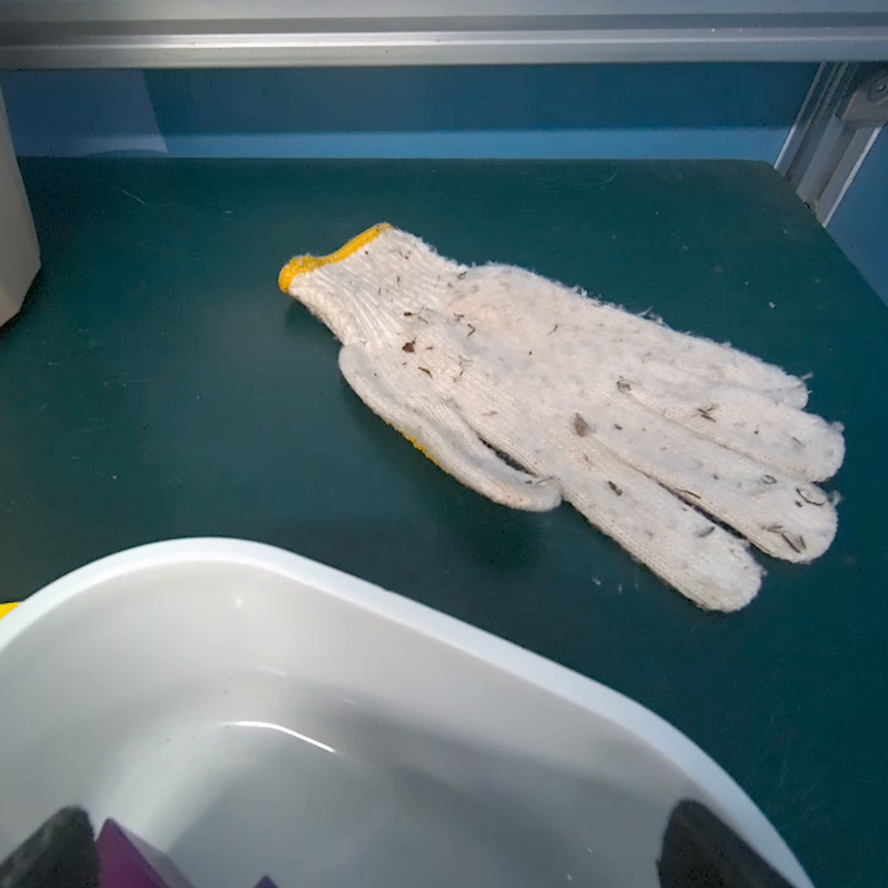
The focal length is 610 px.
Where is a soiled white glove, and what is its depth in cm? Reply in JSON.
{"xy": [554, 396], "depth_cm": 24.8}
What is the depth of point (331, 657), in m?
0.146
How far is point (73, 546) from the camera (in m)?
0.214
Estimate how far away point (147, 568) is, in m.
0.134
